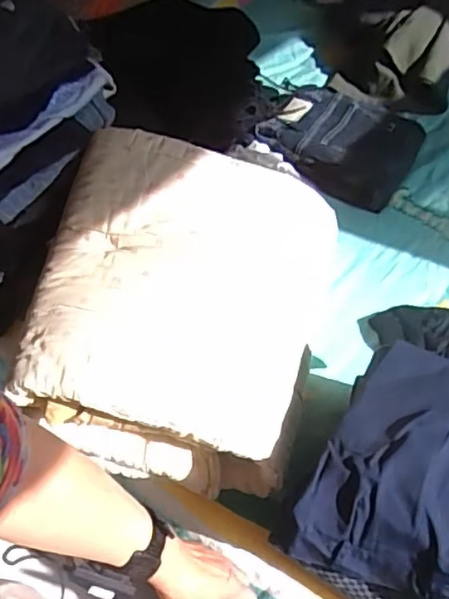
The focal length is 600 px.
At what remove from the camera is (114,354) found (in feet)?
2.702

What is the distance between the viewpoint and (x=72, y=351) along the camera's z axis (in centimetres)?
81.8

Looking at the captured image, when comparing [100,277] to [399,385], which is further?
[100,277]

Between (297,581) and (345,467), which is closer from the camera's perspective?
(345,467)

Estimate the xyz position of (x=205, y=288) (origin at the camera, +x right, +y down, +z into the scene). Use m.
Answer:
(-0.031, -0.011, 0.914)

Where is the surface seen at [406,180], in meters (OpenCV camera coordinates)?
(0.373, -0.236, 1.330)

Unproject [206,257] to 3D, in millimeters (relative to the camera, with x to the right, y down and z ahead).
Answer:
(-31, -59, 942)

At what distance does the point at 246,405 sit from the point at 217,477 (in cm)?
13.2

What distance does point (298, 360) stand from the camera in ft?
3.005

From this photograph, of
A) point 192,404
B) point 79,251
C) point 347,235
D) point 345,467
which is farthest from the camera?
point 347,235

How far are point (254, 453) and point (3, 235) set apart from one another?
52.9 cm

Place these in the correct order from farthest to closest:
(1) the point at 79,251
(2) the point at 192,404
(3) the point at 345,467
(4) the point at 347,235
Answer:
(4) the point at 347,235, (1) the point at 79,251, (2) the point at 192,404, (3) the point at 345,467

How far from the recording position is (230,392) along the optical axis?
848 mm

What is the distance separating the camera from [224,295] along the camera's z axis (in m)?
0.921

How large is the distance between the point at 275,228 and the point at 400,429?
0.408 m

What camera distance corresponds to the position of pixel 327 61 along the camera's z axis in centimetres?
162.9

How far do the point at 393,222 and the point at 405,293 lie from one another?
0.649 ft

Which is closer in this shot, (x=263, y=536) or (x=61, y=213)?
(x=263, y=536)

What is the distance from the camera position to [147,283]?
0.885 m

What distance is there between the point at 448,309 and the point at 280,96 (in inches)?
26.66

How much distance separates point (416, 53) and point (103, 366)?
3.532 ft

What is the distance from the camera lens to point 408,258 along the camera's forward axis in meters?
1.214

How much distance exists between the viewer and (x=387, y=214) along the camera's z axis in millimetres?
1280
